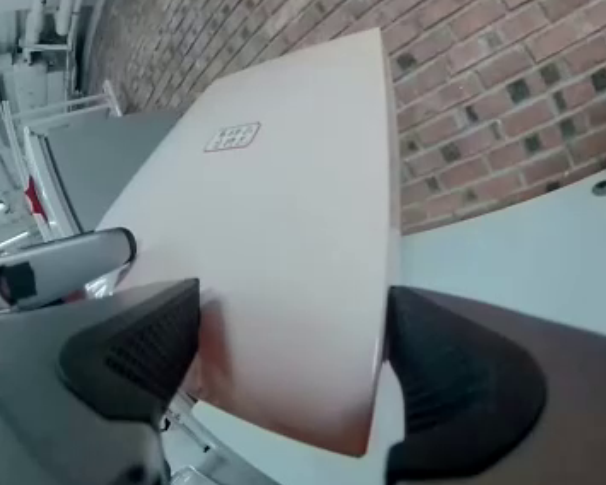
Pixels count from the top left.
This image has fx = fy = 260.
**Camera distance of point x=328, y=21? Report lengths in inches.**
18.1 inches

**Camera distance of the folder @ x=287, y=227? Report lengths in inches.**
4.0 inches

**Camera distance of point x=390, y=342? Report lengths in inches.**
3.6 inches

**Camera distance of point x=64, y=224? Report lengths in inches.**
21.3 inches

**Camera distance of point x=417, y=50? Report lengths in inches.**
16.5 inches

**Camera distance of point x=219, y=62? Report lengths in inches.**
26.9 inches

